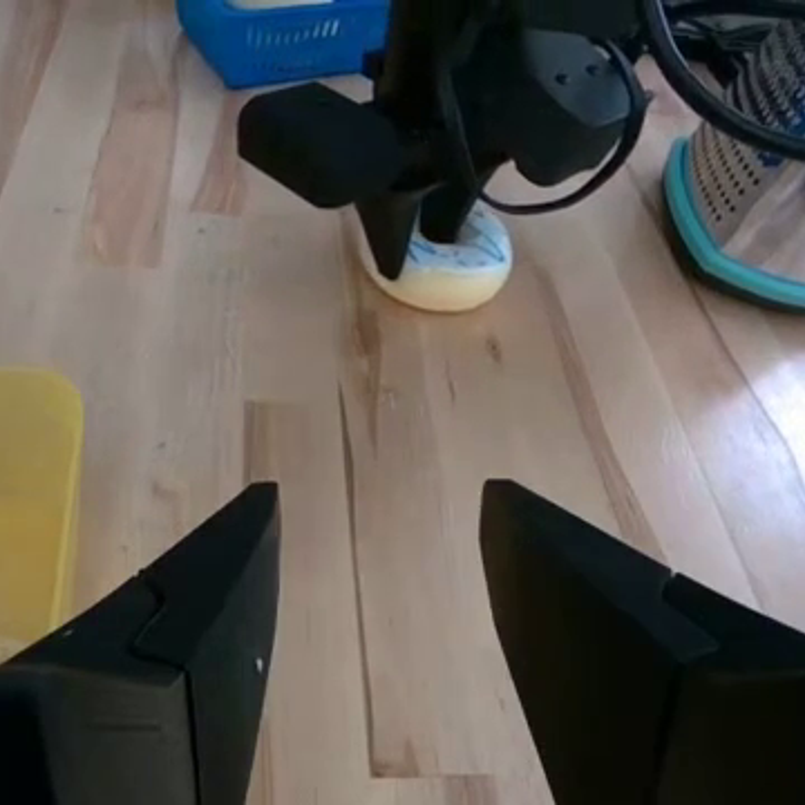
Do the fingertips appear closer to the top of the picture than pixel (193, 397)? no
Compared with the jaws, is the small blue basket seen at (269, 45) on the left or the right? left
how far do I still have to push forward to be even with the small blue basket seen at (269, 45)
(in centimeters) 42.1
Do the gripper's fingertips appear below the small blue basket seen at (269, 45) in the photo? yes
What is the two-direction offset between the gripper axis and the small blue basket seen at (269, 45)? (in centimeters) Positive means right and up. (-4.8, 10.3)
